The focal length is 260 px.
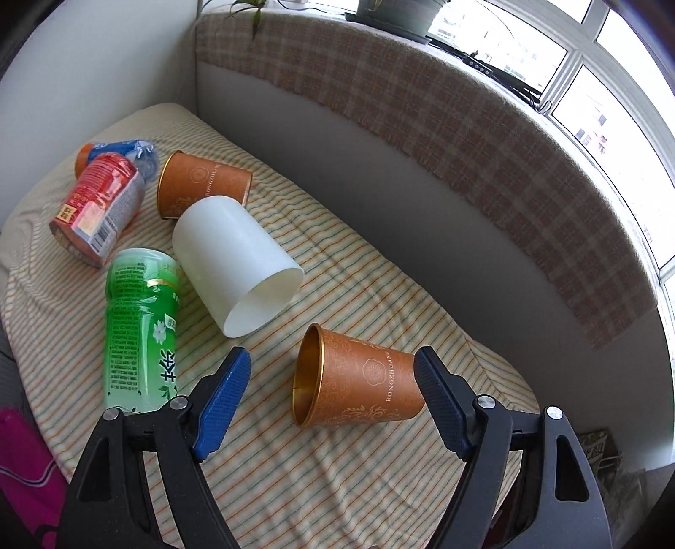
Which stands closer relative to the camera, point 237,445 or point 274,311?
point 237,445

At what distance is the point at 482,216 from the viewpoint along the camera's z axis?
263mm

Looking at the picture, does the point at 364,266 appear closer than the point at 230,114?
Yes

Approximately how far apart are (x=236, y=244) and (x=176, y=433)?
126 millimetres

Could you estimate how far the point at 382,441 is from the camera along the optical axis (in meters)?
0.18

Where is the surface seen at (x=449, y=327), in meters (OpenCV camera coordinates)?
(0.118, 0.047, 0.242)

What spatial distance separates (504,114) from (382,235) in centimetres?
24.5

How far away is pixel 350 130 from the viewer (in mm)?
306

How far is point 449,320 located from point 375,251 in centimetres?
10.7

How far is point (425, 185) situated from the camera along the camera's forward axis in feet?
0.96

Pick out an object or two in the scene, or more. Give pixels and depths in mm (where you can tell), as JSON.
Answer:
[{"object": "green bottle", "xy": [139, 330], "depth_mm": 132}, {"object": "red bottle", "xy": [99, 203]}, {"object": "brown paper cup", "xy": [363, 380], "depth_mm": 144}, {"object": "white cup", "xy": [236, 262], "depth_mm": 154}]

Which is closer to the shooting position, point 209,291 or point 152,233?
point 209,291

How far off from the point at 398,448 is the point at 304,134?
418 mm

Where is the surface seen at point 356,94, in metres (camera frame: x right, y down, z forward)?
(0.030, -0.236, 0.265)

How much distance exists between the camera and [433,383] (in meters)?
0.09

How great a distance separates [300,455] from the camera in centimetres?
16.6

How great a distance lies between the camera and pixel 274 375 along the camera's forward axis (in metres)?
0.19

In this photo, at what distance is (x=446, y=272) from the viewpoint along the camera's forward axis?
13.53 inches
